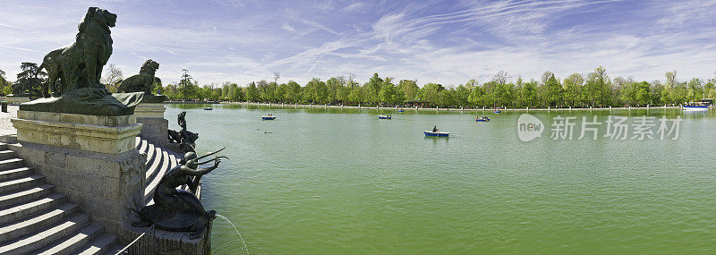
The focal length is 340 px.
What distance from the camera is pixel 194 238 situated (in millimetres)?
6891

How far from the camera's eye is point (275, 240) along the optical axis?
9156 millimetres

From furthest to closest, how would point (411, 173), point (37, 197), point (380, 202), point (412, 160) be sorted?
point (412, 160) → point (411, 173) → point (380, 202) → point (37, 197)

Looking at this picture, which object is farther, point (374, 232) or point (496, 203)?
point (496, 203)

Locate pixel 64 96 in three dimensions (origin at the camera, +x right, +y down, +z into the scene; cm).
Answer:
(-658, -70, 761)

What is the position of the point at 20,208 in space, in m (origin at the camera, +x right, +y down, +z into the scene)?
(-6.58, 1.57, 6.59)

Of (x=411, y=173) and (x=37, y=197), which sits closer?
(x=37, y=197)

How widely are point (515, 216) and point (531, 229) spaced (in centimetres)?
107

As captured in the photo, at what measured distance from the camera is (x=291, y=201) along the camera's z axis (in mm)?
12211

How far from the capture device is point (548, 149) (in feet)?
81.9

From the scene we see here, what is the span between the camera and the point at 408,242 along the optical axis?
30.4ft

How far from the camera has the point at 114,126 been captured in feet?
23.1

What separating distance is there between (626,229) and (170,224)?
1248cm

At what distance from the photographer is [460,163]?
19891 millimetres

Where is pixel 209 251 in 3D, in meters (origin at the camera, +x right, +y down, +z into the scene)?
(-3.54, 2.97, 8.09)

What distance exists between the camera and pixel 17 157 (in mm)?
8062

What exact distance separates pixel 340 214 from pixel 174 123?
39415mm

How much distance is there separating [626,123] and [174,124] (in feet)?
202

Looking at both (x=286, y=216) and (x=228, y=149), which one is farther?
(x=228, y=149)

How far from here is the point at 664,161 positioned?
20.4 m

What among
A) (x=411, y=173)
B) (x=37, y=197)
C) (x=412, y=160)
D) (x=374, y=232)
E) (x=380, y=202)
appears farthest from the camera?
(x=412, y=160)

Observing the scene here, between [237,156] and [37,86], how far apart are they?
21.1 m

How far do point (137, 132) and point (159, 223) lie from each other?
2193 mm
